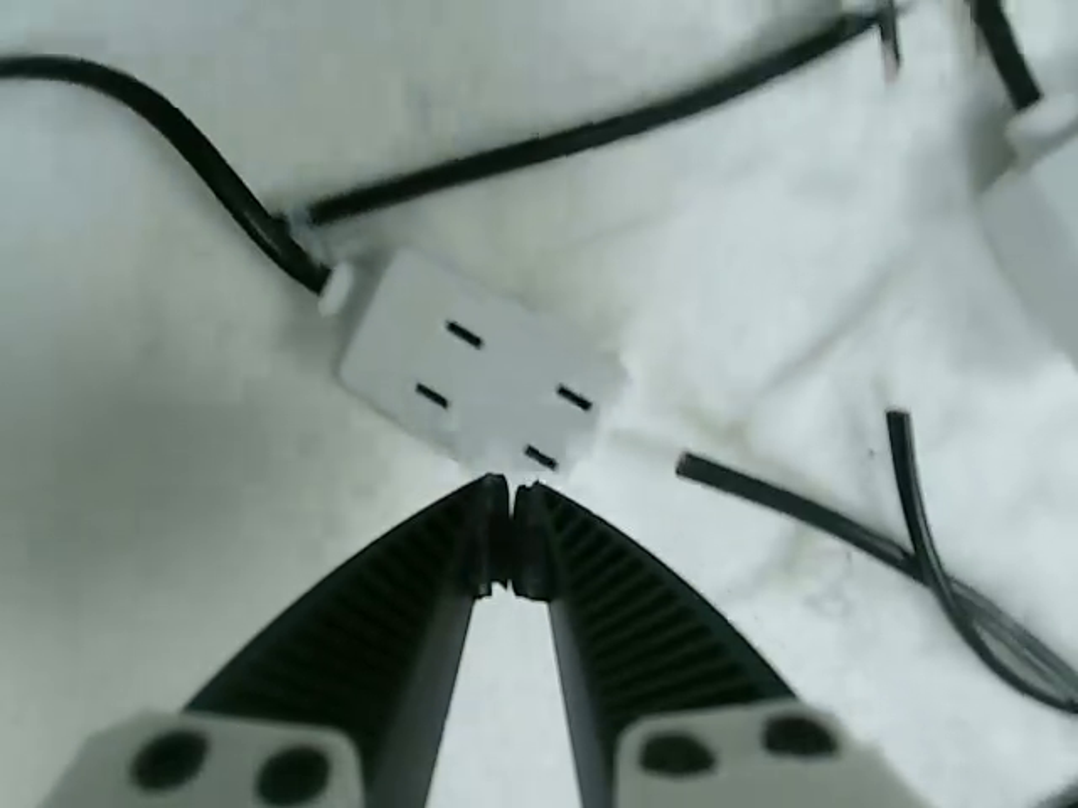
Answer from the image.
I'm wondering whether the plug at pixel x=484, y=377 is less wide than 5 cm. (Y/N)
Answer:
Y.
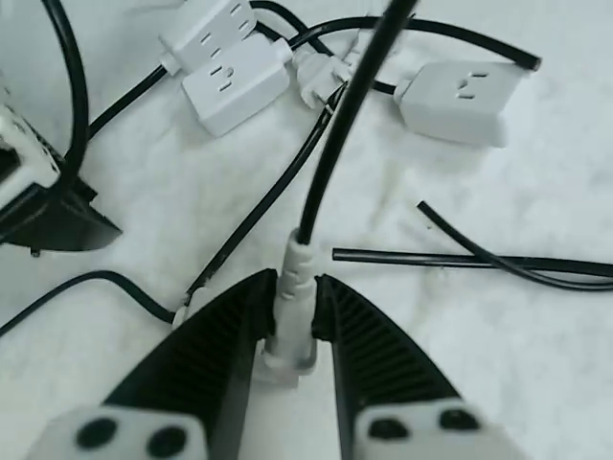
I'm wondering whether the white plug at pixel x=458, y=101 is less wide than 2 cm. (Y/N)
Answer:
N.
